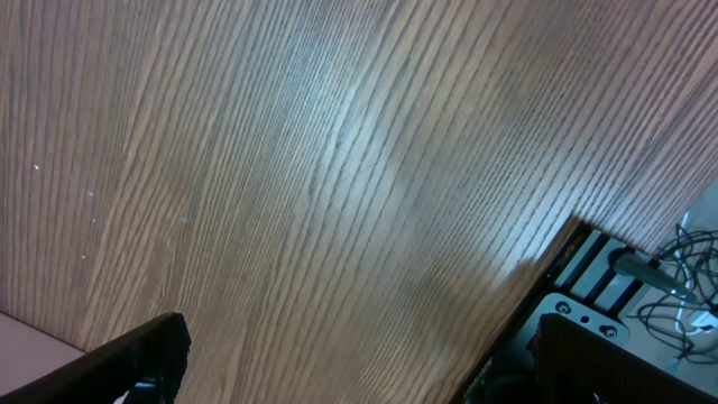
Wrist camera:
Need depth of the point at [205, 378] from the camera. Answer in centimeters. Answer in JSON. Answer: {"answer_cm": 37.9}
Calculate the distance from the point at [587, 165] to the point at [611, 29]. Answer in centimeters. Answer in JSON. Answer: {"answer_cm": 9.2}
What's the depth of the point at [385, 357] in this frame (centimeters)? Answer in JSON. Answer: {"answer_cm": 33.7}
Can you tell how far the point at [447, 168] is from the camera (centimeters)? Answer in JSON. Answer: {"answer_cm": 28.2}
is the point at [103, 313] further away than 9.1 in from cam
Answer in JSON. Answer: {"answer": true}
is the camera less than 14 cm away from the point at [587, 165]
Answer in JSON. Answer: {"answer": false}
